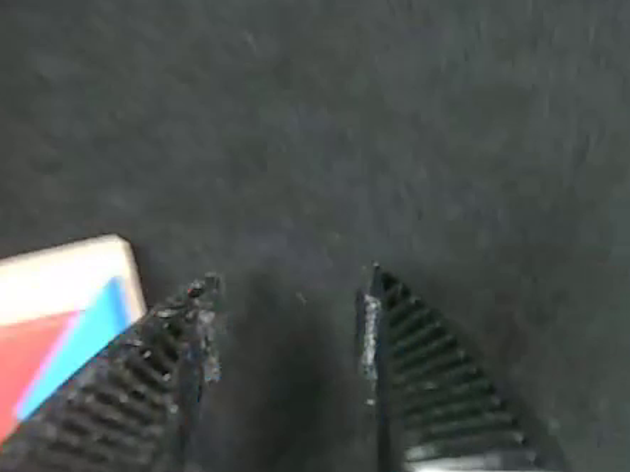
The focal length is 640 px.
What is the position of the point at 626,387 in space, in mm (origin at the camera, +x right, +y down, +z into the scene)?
(85, 41, 185)

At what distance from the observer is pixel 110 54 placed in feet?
0.433

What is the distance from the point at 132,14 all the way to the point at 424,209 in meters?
0.080

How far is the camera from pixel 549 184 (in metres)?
0.165

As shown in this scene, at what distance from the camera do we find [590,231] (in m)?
0.171

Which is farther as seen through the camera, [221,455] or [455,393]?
[221,455]

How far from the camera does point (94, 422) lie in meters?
0.091

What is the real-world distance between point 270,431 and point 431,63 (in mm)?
96

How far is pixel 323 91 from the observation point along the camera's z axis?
14.5 cm

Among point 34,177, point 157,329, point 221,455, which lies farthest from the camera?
point 221,455

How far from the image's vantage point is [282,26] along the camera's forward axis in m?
0.140

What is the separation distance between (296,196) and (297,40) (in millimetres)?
35

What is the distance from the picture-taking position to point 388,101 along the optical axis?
5.91 inches

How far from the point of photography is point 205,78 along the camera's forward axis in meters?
0.138

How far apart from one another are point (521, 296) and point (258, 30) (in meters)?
0.094

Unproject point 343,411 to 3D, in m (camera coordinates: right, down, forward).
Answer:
(0.007, 0.044, 0.164)

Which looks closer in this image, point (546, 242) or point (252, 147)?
point (252, 147)

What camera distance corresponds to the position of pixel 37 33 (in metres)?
0.128

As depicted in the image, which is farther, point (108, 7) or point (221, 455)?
point (221, 455)

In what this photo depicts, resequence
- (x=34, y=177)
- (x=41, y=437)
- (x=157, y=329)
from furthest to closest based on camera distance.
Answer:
(x=34, y=177), (x=157, y=329), (x=41, y=437)

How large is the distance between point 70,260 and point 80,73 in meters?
0.040

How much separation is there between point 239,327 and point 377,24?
3.02 inches

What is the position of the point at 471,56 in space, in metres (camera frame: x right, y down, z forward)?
(0.037, -0.042, 0.153)
